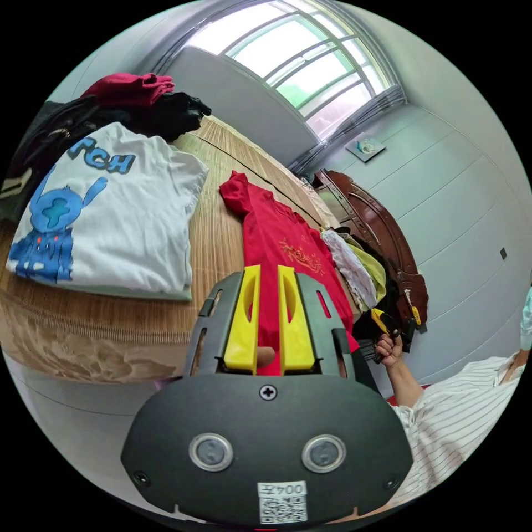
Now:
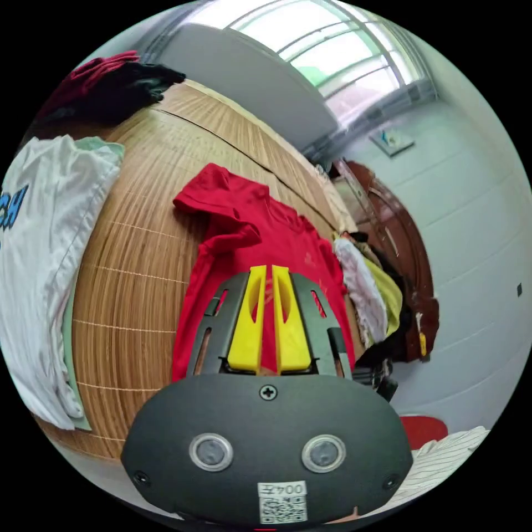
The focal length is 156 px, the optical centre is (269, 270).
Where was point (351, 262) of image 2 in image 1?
[337, 245]
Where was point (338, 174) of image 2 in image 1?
[321, 184]
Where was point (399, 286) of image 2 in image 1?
[380, 262]
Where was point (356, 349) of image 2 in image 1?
[352, 310]
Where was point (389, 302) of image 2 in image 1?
[373, 273]
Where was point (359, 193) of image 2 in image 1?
[340, 197]
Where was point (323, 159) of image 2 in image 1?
[306, 172]
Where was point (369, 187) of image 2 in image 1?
[349, 191]
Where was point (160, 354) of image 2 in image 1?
[238, 258]
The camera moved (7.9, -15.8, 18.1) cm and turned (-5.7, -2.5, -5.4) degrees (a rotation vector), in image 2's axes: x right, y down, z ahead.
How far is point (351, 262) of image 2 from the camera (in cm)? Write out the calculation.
Match in image 1: (337, 245)
Lens distortion: too large to triangulate
Estimated depth: about 67.8 cm
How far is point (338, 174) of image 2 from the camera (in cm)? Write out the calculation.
Match in image 1: (321, 184)
Lens distortion: too large to triangulate
Estimated depth: about 159.5 cm
